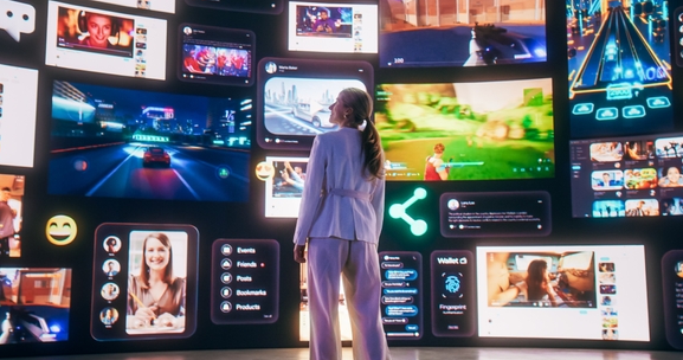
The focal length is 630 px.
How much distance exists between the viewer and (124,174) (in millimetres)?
5165

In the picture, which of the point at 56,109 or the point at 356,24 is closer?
the point at 56,109

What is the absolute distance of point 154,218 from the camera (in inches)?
208

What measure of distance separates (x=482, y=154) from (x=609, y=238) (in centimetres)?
130

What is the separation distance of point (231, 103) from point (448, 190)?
208 cm

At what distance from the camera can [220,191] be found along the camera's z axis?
5.45 meters

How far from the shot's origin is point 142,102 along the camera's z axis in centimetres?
526

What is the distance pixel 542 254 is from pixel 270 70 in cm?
291

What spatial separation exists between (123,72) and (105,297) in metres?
1.85

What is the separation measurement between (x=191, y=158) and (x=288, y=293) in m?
1.44

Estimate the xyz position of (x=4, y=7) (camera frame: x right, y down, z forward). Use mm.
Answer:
(-2570, -1313, 4909)

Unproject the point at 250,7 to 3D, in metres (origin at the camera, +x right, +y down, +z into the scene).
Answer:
(-0.82, -1.56, 5.75)

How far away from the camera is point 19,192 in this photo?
4.86 m

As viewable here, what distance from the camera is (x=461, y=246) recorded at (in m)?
5.62

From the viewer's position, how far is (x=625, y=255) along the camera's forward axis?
17.3 feet

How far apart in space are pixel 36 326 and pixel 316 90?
2.96 metres

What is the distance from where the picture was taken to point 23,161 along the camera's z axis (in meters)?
4.88

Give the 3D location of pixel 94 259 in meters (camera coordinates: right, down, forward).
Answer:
(-1.96, 0.64, 5.06)

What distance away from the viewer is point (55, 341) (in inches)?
192
